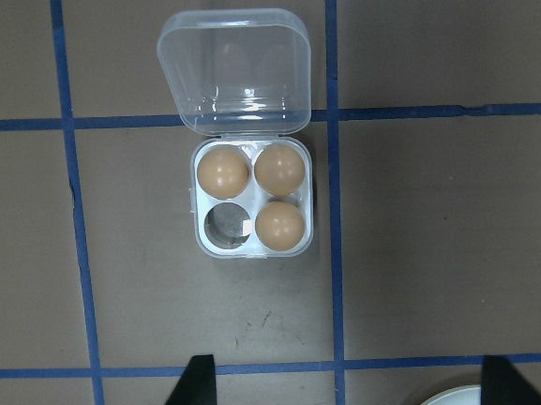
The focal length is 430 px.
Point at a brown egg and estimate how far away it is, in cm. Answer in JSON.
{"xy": [279, 220], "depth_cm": 35.2}
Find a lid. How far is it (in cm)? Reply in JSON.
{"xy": [236, 65], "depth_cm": 38.4}
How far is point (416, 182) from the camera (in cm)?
40.2
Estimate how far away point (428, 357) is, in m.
0.427
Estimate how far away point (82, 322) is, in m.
0.419
